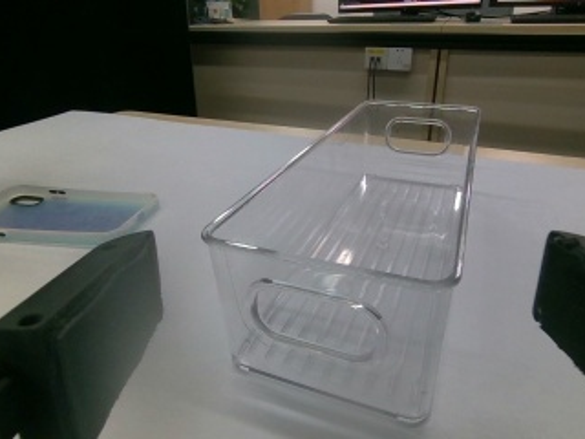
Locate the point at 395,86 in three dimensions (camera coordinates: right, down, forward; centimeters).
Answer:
(39.0, -49.9, 147.6)

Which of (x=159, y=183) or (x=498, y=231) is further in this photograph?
(x=159, y=183)

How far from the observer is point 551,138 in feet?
4.449

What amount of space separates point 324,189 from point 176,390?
0.161 meters

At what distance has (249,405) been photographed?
17.6 centimetres

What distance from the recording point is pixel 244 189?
37.9 centimetres

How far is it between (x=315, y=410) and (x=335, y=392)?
0.012 metres

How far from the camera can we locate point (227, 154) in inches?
18.30

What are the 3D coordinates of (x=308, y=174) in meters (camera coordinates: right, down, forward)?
(0.010, -0.028, 0.250)

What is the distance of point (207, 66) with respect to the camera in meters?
1.738

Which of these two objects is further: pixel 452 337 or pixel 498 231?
pixel 498 231

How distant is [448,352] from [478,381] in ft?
0.063

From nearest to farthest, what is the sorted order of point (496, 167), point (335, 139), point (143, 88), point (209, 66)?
point (335, 139), point (496, 167), point (143, 88), point (209, 66)

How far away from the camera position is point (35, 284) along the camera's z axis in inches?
10.37

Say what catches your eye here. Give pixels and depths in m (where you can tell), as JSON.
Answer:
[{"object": "case", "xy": [52, 214], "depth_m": 0.347}, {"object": "clear plastic bin", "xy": [326, 262]}]

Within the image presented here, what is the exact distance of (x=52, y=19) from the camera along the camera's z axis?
967 millimetres

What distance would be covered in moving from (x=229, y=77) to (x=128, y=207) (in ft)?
4.922

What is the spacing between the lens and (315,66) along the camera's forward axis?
61.21 inches
